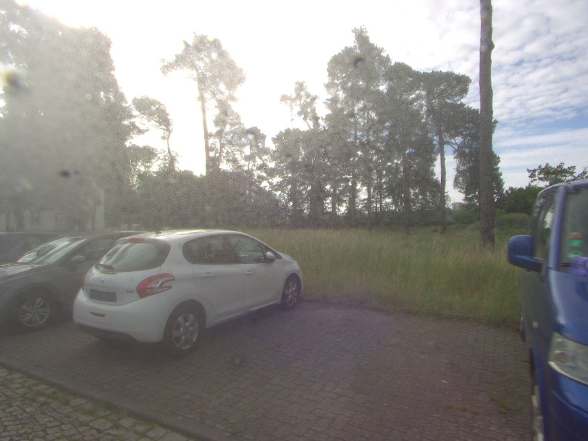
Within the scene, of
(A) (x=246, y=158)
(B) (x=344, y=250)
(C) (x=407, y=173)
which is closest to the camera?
(B) (x=344, y=250)

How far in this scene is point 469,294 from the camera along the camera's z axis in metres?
7.11

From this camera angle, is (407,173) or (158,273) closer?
(158,273)

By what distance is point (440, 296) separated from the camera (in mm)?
6631

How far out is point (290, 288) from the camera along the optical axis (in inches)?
261

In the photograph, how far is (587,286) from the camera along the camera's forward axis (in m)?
2.10

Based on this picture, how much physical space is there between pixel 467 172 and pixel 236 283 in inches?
1679

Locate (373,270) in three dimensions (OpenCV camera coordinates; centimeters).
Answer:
(188, 115, 877)

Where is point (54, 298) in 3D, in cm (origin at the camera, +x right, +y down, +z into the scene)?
(-394, 123, 606)

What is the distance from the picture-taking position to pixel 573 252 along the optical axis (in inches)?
96.2

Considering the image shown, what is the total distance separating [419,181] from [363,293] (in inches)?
1997

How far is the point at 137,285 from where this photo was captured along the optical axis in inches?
167

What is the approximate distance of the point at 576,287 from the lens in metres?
2.13

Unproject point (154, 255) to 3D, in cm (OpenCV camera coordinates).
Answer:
(-169, 41, 447)

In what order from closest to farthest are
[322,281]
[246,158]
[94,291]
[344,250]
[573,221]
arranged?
[573,221]
[94,291]
[322,281]
[344,250]
[246,158]

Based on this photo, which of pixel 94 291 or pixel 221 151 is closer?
pixel 94 291

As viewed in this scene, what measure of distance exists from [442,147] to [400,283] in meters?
40.5

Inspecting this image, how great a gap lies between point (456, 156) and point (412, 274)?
1665 inches

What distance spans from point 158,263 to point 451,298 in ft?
16.1

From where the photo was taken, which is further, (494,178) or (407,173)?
(407,173)

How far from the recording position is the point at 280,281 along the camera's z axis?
6.33 metres

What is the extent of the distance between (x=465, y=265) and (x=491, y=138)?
8.08 meters

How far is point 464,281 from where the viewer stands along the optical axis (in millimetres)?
7679
